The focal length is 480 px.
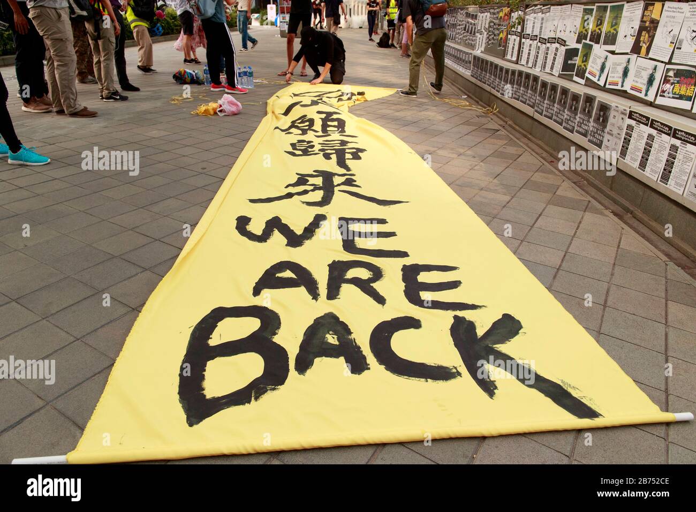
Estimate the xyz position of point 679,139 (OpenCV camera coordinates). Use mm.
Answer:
(2095, -735, 3031)

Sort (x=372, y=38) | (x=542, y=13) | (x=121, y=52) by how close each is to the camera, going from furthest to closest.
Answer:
1. (x=372, y=38)
2. (x=121, y=52)
3. (x=542, y=13)

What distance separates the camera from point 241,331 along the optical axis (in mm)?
2098

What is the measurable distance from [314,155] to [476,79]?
174 inches

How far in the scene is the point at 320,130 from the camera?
5.29 meters

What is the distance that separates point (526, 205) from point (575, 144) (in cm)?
124

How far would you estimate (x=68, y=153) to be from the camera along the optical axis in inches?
177

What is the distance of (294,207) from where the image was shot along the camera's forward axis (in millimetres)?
3404

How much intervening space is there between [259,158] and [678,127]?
127 inches

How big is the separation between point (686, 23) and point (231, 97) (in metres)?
4.98

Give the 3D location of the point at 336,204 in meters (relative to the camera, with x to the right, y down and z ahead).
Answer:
(-0.08, -0.37, 3.46)

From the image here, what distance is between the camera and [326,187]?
3760 mm

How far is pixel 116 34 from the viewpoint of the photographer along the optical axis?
654cm

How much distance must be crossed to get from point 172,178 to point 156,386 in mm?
2645

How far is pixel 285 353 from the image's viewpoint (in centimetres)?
198

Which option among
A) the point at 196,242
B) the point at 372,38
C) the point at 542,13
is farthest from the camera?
the point at 372,38

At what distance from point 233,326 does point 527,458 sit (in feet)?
4.18

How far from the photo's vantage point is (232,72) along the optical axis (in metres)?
7.18

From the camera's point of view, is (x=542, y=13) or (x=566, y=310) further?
(x=542, y=13)

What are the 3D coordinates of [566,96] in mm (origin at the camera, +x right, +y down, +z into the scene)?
(2102, -1540, 4625)

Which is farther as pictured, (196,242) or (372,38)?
(372,38)

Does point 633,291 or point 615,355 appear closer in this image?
point 615,355

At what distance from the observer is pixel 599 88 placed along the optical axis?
13.6 feet
